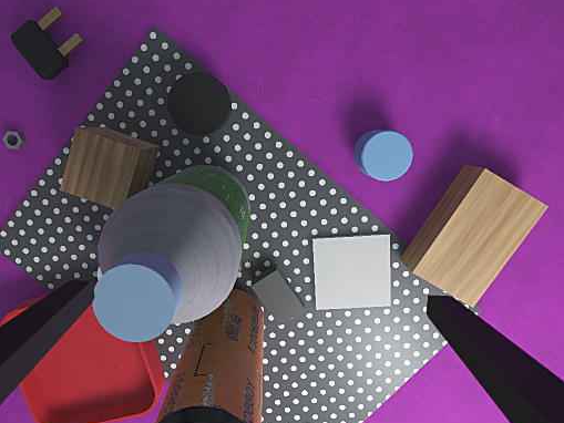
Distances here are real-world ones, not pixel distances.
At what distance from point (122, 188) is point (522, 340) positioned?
32.9 centimetres

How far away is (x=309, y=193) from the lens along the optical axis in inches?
11.08

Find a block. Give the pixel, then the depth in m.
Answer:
(277,295), 0.286 m

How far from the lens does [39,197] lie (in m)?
0.274

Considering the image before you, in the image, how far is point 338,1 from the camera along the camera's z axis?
25.3 cm

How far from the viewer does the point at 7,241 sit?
0.281 meters

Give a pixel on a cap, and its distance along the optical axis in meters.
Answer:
(198,103), 0.246 meters

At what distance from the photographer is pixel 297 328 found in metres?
0.306

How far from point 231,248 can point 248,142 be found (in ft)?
0.394

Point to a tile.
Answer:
[351,271]

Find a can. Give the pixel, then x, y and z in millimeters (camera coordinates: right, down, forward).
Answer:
(214, 403), at (-32, 88, 173)

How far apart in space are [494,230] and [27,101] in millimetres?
350

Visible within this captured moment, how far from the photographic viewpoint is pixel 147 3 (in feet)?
0.812

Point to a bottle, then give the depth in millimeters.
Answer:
(173, 251), 148 millimeters

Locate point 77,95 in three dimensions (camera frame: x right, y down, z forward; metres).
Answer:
(-0.153, -0.087, 0.260)

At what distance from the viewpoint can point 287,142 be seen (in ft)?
0.892

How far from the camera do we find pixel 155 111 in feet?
0.862

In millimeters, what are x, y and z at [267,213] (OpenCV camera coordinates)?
(-12, 1, 284)

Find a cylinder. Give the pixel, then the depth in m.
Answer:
[383, 154], 0.253 m
